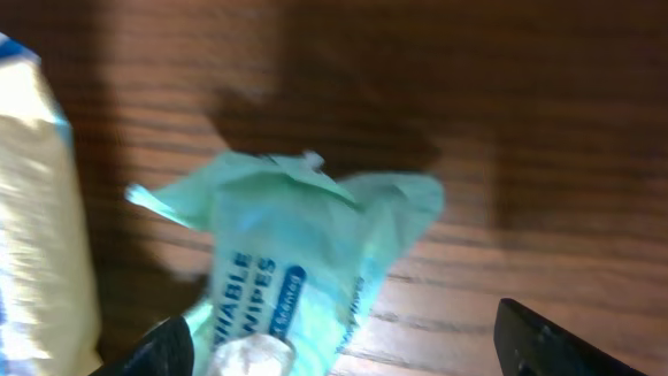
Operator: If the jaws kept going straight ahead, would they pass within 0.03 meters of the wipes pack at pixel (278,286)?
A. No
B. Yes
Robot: B. Yes
